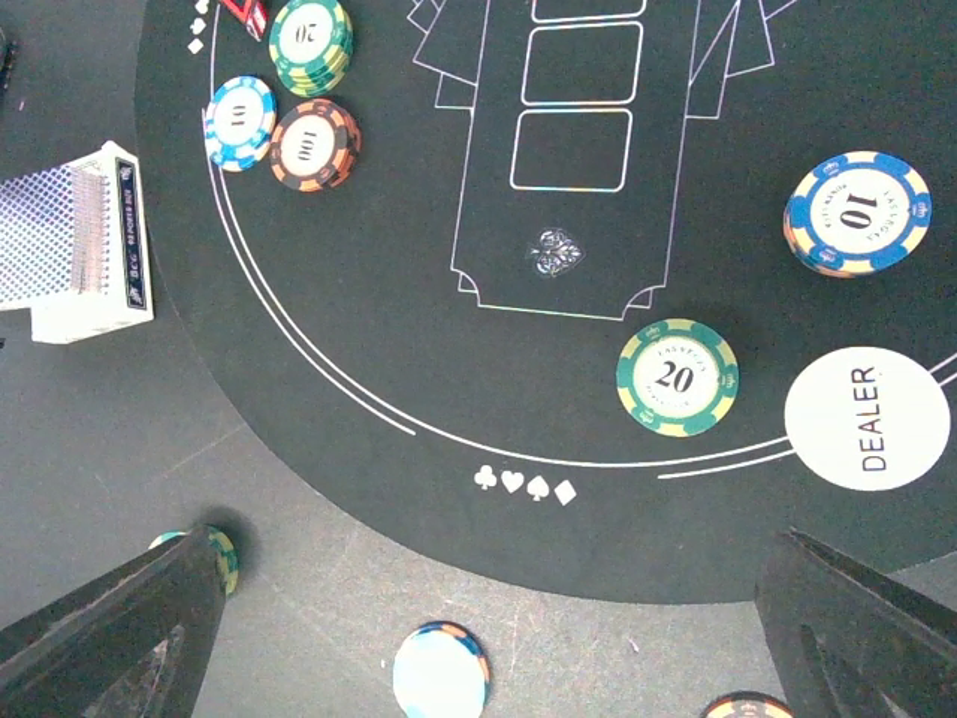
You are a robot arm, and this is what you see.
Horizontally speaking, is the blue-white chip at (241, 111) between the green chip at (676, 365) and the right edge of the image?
No.
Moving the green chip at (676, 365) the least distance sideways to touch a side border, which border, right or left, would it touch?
Right.
